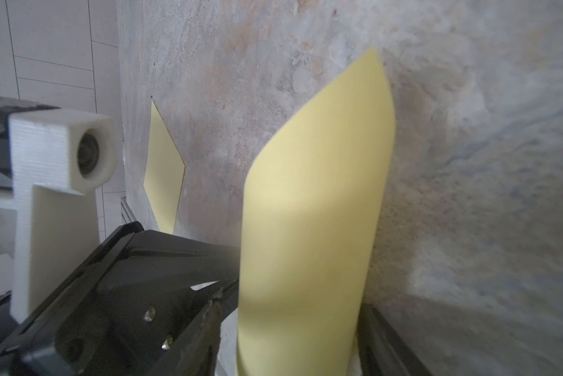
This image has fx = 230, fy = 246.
[INFO] lateral move to align with the yellow paper at (164,169): 167 millimeters left
[INFO] the yellow paper at (164,169) depth from viewpoint: 308 millimeters
